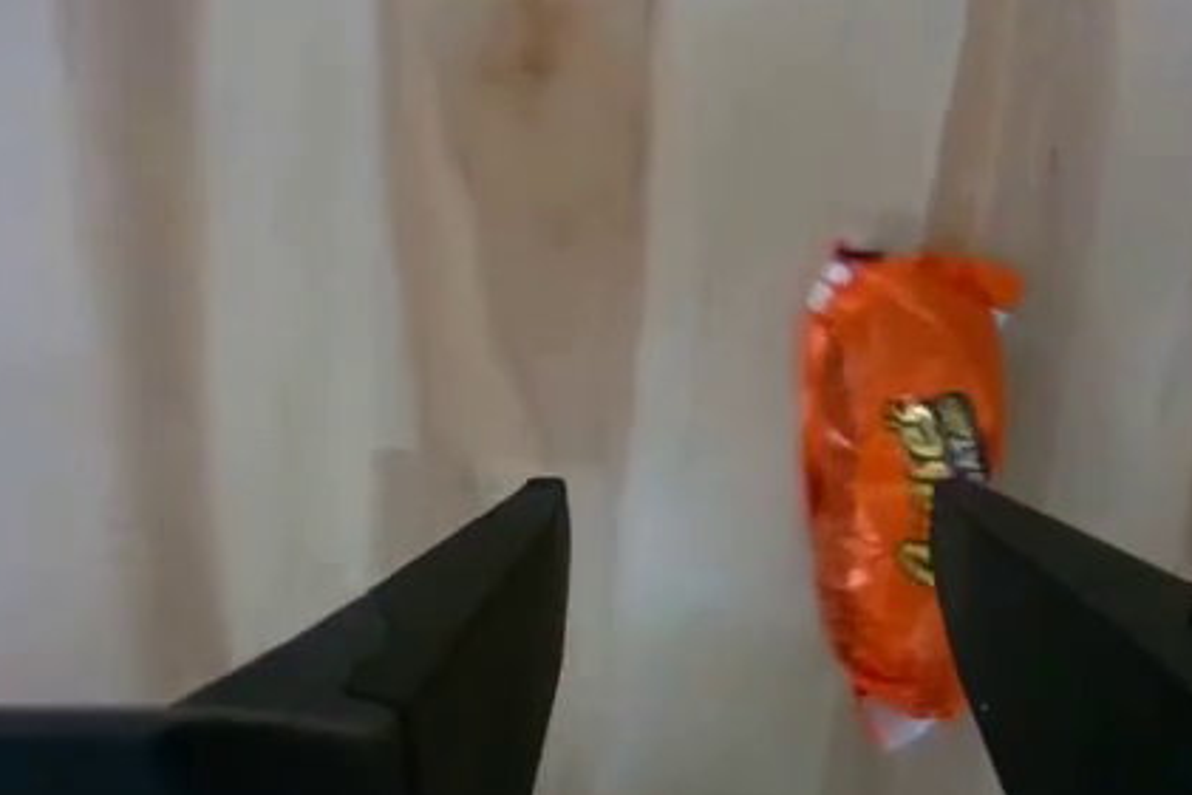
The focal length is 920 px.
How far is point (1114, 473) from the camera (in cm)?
16.4
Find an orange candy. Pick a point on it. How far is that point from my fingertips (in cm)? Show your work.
Where the fingertips would meet: at (755, 517), depth ≈ 11.0 cm
Orange candy: at (898, 338), depth ≈ 13.9 cm
Forward = object depth − fingertip depth = 13.9 − 11.0 = 2.9 cm
Right of the fingertips ≈ 2.4 cm
Down from the fingertips ≈ -2.2 cm
Straight-line distance = √(forward² + right² + down²) = √(2.9² + 2.4² + (-2.2)²) = 4.4 cm
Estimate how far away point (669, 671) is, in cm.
17.3
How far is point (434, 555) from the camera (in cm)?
8.3
